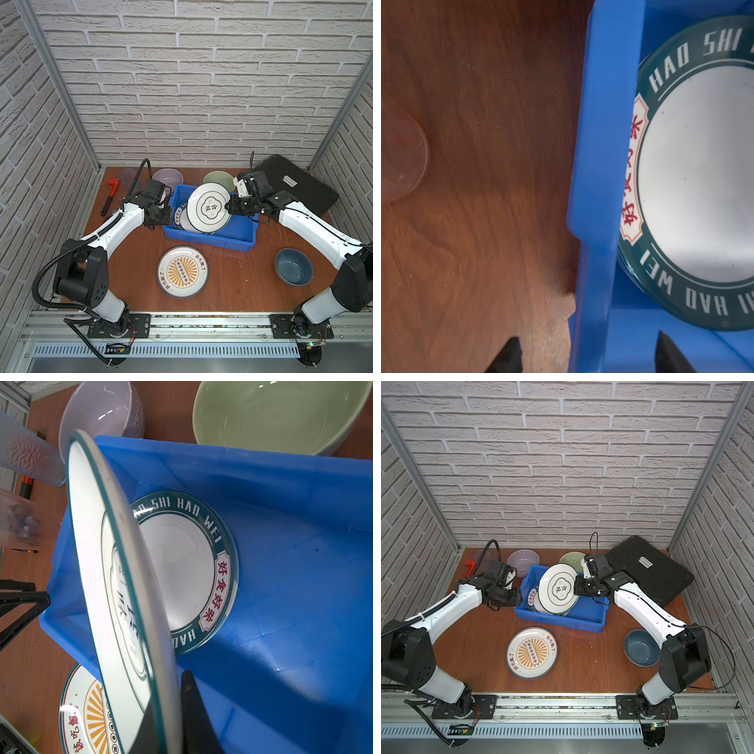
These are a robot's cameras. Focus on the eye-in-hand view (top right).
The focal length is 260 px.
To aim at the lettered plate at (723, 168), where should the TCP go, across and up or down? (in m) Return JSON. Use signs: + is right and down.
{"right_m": 0.100, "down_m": -0.022}
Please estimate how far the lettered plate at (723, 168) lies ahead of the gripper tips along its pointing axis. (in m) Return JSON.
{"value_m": 0.118}
